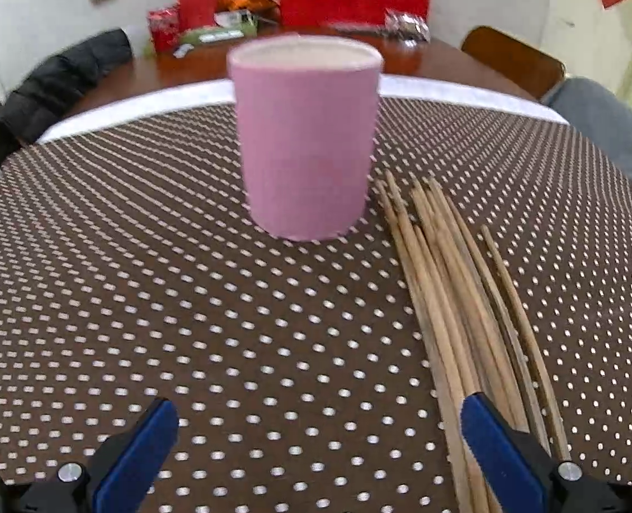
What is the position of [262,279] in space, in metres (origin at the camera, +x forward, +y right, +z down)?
(0.215, -0.034, 0.014)

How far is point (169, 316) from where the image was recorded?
19.4 centimetres

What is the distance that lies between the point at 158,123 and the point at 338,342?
0.346 metres

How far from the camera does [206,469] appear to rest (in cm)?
13.6

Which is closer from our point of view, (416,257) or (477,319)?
(477,319)

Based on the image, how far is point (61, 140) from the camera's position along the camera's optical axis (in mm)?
365

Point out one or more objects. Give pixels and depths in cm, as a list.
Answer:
- pink cup (307,142): 19.4 cm
- brown polka-dot tablecloth (204,329): 18.9 cm

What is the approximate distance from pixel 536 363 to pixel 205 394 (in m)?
0.195

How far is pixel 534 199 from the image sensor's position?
0.290 meters

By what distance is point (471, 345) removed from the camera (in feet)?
0.615

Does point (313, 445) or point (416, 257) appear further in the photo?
point (416, 257)

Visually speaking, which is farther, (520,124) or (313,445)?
(520,124)

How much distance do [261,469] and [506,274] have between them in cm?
20.2

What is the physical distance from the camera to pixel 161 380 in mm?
165

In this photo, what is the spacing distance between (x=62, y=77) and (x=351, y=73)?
666mm

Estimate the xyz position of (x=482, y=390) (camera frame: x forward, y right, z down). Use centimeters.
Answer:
(16.6, 9.4, 7.2)

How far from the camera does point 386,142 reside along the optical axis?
335mm

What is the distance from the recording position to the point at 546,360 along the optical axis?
0.178m
